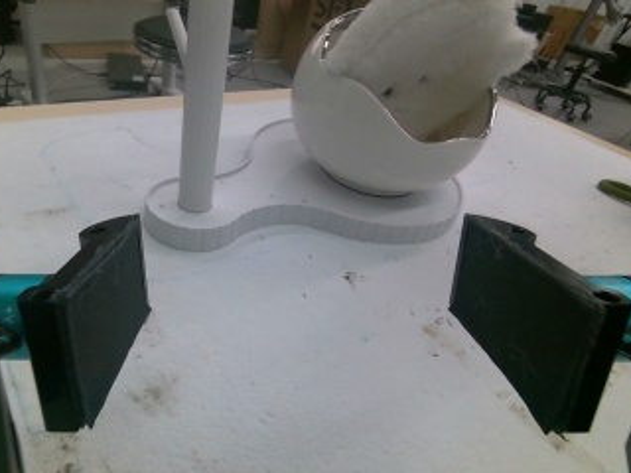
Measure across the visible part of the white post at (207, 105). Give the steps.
Real size ≈ 1.9 cm
Edge pixels: (185, 103), (222, 107)
Apparent size = sqrt((222 - 185)^2 + (107 - 103)^2) = 37 px
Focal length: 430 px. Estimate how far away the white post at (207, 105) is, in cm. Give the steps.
Distance = focal length * real size / apparent size = 430 * 1.9 / 37 = 22.1 cm
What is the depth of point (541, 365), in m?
0.076
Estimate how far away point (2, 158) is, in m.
0.287
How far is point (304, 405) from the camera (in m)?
0.179
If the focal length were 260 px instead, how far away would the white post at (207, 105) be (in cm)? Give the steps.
Distance = focal length * real size / apparent size = 260 * 1.9 / 37 = 13.4 cm
